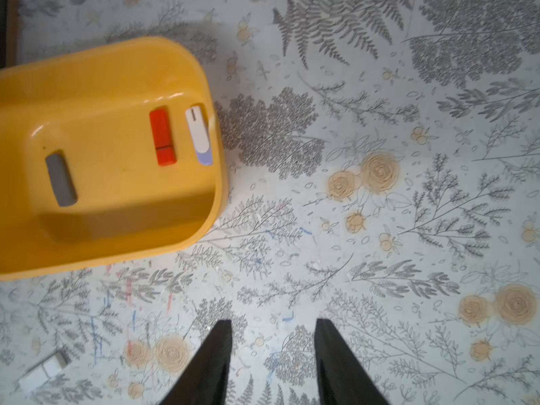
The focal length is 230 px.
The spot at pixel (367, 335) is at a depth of 236 mm.
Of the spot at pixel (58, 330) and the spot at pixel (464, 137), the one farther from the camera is the spot at pixel (58, 330).
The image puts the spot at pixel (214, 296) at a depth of 249 mm.
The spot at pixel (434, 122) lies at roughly 230 mm from the camera.
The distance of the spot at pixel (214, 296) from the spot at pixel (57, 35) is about 330 mm.
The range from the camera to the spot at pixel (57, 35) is 263 mm.
